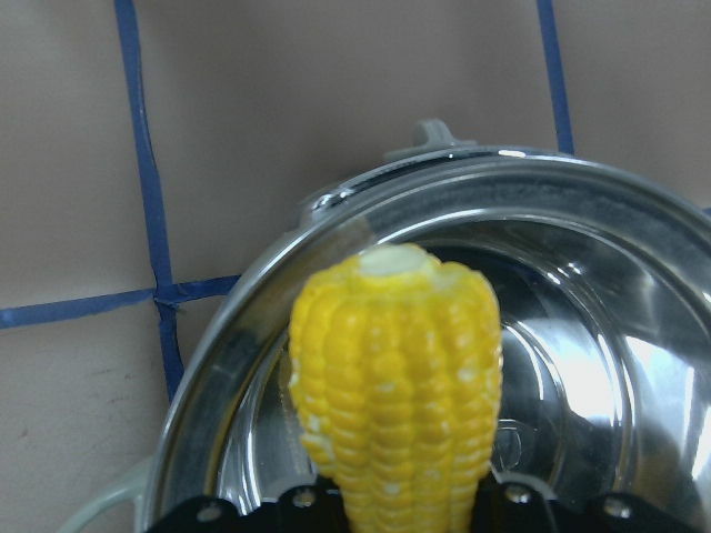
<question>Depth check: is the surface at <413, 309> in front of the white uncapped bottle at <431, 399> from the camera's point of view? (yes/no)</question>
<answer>I'd need a view that shows the white uncapped bottle, and this one doesn't.</answer>
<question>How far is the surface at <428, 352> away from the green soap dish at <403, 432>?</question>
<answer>I don't see the green soap dish anywhere in the frame.</answer>
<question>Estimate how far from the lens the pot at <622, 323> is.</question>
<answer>23.6 centimetres</answer>
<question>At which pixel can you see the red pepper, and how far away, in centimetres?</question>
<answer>I can't see the red pepper here.</answer>
